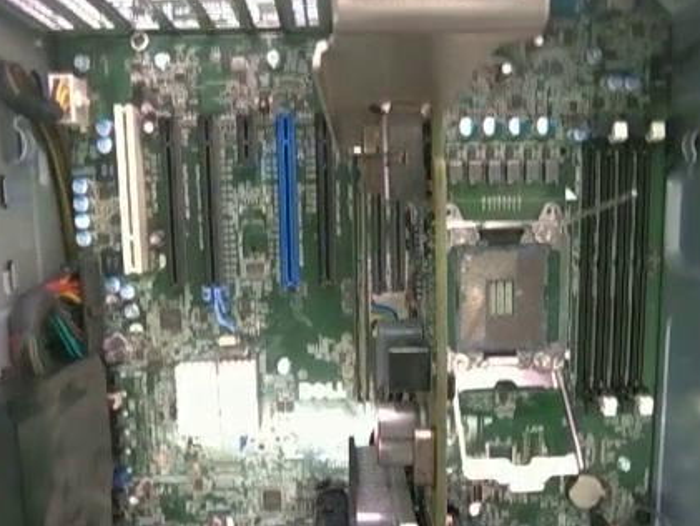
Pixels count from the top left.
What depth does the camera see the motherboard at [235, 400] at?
Its depth is about 35.8 cm.
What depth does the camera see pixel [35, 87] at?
Its depth is about 31.2 cm.
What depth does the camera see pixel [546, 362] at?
Its depth is about 36.0 cm.
